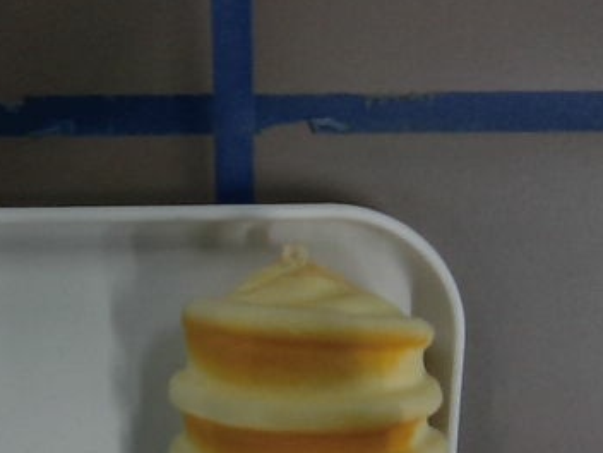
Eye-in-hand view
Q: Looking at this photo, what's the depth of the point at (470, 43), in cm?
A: 19.8 centimeters.
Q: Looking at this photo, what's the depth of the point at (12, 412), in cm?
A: 20.5 centimeters.
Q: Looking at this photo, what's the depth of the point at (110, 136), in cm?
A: 19.4 centimeters.
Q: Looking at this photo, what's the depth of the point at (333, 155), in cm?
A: 20.0 centimeters.
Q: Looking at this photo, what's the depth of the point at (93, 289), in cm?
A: 20.0 centimeters.
